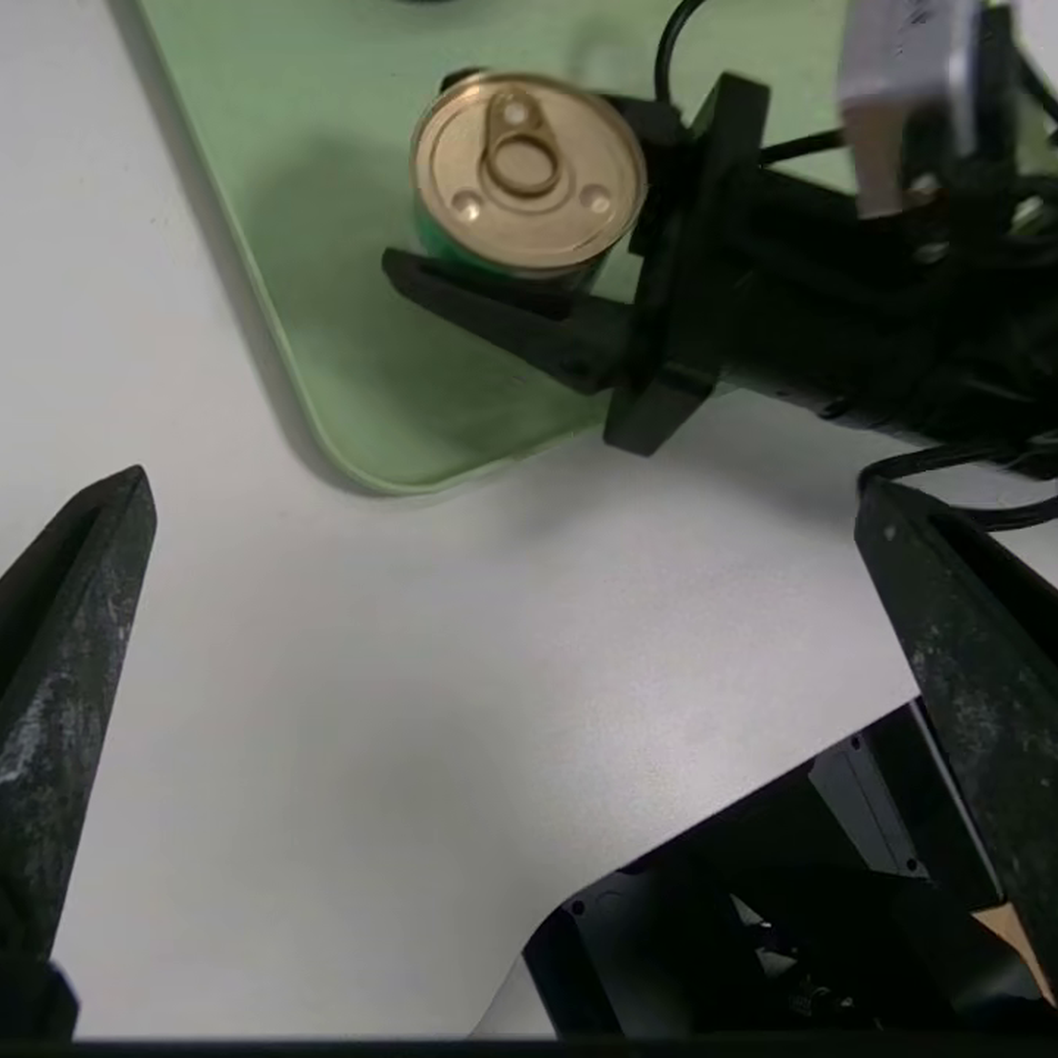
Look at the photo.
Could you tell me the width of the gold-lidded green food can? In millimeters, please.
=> about 68 millimetres
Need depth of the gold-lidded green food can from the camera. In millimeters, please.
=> about 269 millimetres
